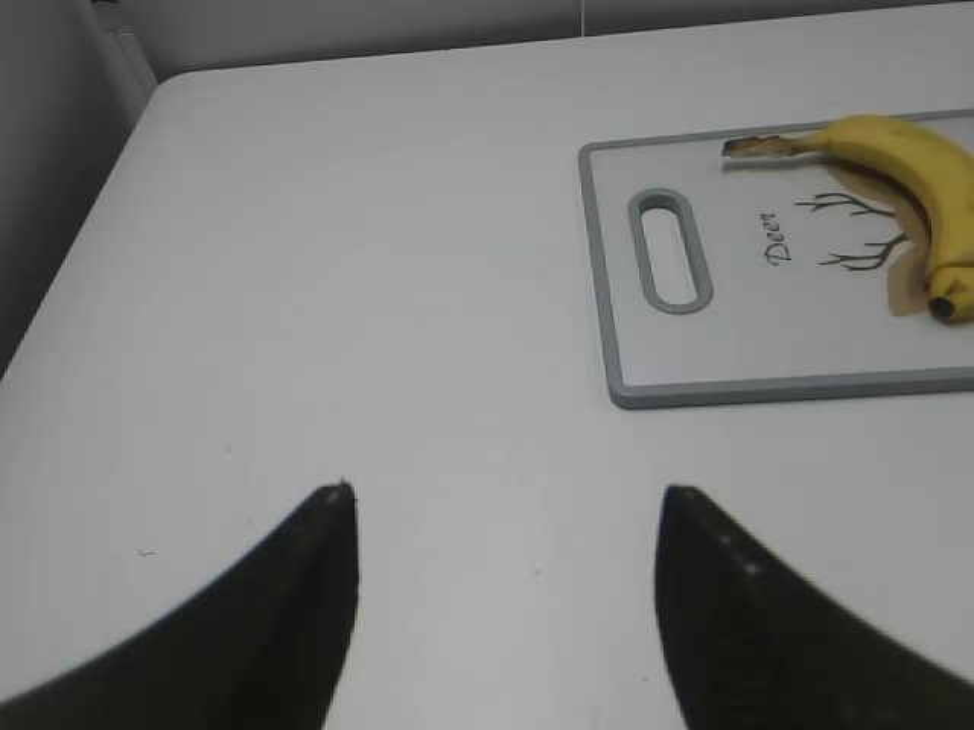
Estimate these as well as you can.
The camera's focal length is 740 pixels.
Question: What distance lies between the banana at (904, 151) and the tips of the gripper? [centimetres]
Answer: It's 44.9 centimetres.

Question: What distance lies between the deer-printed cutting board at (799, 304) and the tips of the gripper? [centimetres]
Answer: It's 35.7 centimetres.

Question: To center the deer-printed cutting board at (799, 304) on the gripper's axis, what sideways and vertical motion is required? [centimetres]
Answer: It's 17.2 centimetres right and 5.7 centimetres down.

